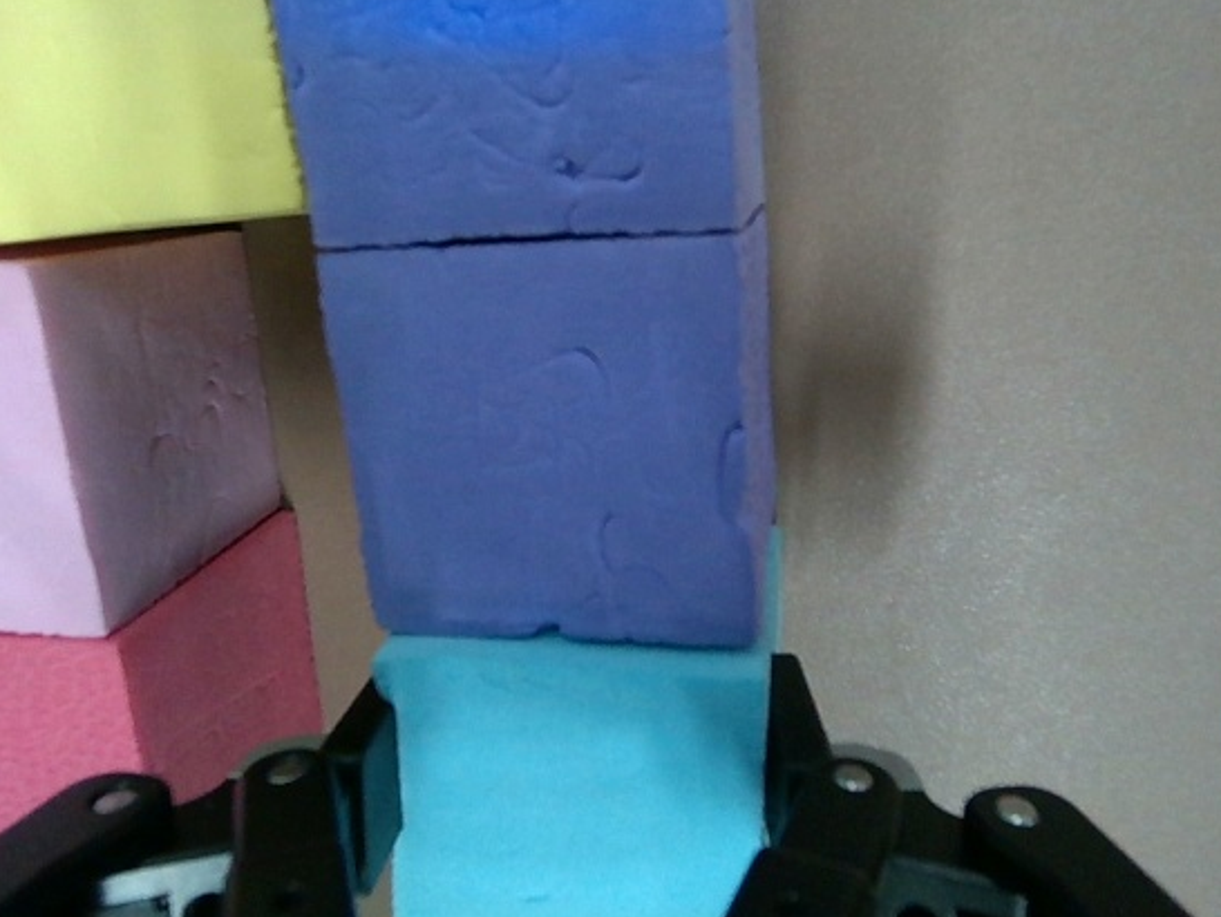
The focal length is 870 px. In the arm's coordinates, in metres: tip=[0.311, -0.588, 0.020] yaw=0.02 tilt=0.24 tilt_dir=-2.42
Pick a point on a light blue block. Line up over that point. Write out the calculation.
Light blue block: at (575, 788)
Where the gripper would land: (594, 722)
Gap right in the picture ≈ 0.005 m (measured in the arm's xy plane; from this camera angle, the point appears left of the landing spot)
Gap up in the picture ≈ 0.008 m (measured in the arm's xy plane; from this camera angle, the point appears below the landing spot)
Picture right, in the arm's axes = (cos(yaw), sin(yaw)) = (cos(0.02), sin(0.02)) = (1.000, 0.020)
Picture up, in the arm's axes = (-sin(yaw), cos(yaw)) = (-0.020, 1.000)
Move = gap right × picture right + gap up × picture up = 0.005 × (1.000, 0.020) + 0.008 × (-0.020, 1.000) = (0.005, 0.008) m
New position = tip + move = (0.311, -0.588) + (0.005, 0.008) = (0.316, -0.580) m
Length of the move = √(0.005² + 0.008²) = 0.009 m
Already lined up (within 0.02 m)? 0.009 < 0.02, so yes
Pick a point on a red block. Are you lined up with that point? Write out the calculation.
Red block: at (52, 732)
Where the gripper would land: (594, 722)
Gap right in the picture ≈ -0.086 m
Gap up in the picture ≈ 0.011 m
Picture right, in the arm's axes = (cos(yaw), sin(yaw)) = (cos(0.02), sin(0.02)) = (1.000, 0.020)
Picture up, in the arm's axes = (-sin(yaw), cos(yaw)) = (-0.020, 1.000)
Move = gap right × picture right + gap up × picture up = -0.086 × (1.000, 0.020) + 0.011 × (-0.020, 1.000) = (-0.086, 0.009) m
New position = tip + move = (0.311, -0.588) + (-0.086, 0.009) = (0.225, -0.579) m
Length of the move = √((-0.086)² + 0.009²) = 0.086 m
Lined up (within 0.02 m)? 0.086 ≥ 0.02, so no
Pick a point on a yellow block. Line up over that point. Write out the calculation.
Yellow block: at (95, 41)
Where the gripper would land: (594, 722)
Gap right in the picture ≈ -0.056 m
Gap up in the picture ≈ 0.119 m
Picture right, in the arm's axes = (cos(yaw), sin(yaw)) = (cos(0.02), sin(0.02)) = (1.000, 0.020)
Picture up, in the arm's axes = (-sin(yaw), cos(yaw)) = (-0.020, 1.000)
Move = gap right × picture right + gap up × picture up = -0.056 × (1.000, 0.020) + 0.119 × (-0.020, 1.000) = (-0.058, 0.118) m
New position = tip + move = (0.311, -0.588) + (-0.058, 0.118) = (0.253, -0.470) m
Length of the move = √((-0.058)² + 0.118²) = 0.131 m
Already lined up (within 0.02 m)? 0.131 ≥ 0.02, so no
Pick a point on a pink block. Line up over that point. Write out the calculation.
Pink block: at (95, 430)
Where the gripper would land: (594, 722)
Gap right in the picture ≈ -0.073 m
Gap up in the picture ≈ 0.062 m
Picture right, in the arm's axes = (cos(yaw), sin(yaw)) = (cos(0.02), sin(0.02)) = (1.000, 0.020)
Picture up, in the arm's axes = (-sin(yaw), cos(yaw)) = (-0.020, 1.000)
Move = gap right × picture right + gap up × picture up = -0.073 × (1.000, 0.020) + 0.062 × (-0.020, 1.000) = (-0.074, 0.061) m
New position = tip + move = (0.311, -0.588) + (-0.074, 0.061) = (0.237, -0.527) m
Length of the move = √((-0.074)² + 0.061²) = 0.096 m
Already lined up (within 0.02 m)? 0.096 ≥ 0.02, so no
